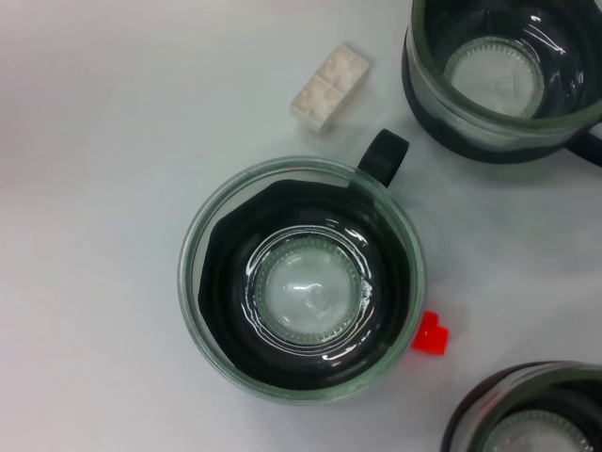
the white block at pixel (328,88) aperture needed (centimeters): 1.8
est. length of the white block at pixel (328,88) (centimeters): 3.6
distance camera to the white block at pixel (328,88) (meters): 0.229
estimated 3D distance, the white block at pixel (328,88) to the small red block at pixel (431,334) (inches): 4.1
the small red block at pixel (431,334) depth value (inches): 8.1
